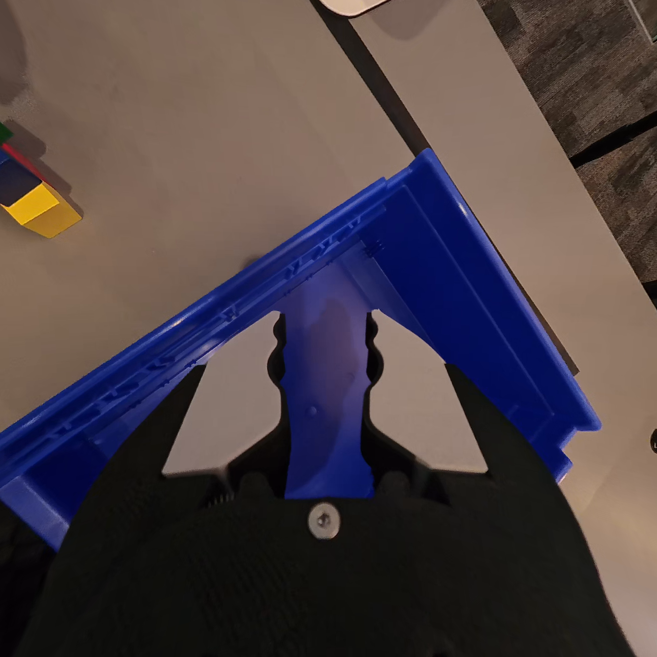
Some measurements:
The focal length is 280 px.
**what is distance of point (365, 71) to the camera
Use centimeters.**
26.0 centimeters

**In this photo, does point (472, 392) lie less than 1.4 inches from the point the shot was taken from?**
no

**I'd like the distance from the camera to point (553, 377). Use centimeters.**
18.4 centimeters

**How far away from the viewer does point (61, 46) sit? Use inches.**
7.8 inches

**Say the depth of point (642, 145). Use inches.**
58.4 inches

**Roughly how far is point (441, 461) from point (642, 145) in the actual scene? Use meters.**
2.409 meters

